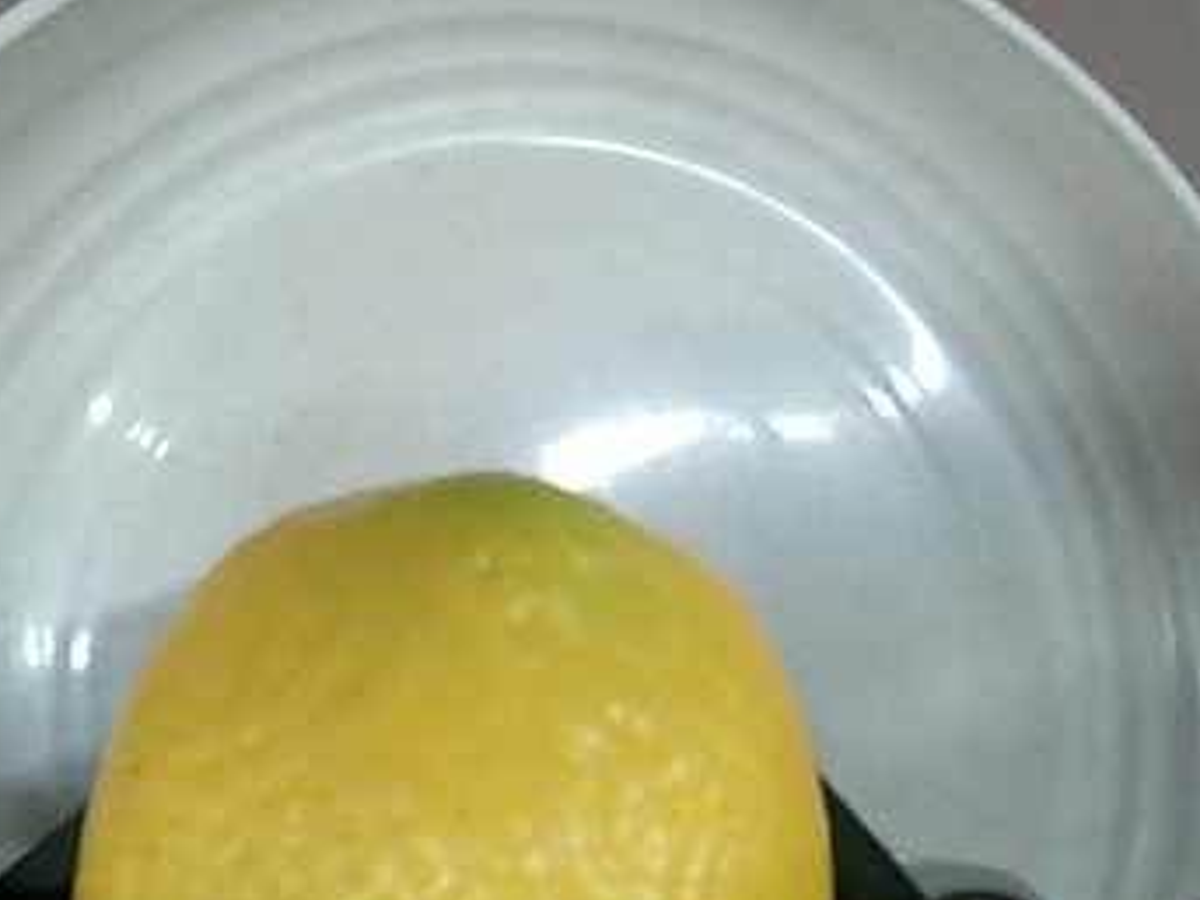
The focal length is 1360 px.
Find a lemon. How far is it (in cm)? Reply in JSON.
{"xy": [456, 803], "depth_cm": 10.3}
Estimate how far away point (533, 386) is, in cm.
17.0
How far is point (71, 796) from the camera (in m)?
0.133
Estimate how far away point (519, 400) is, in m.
0.169
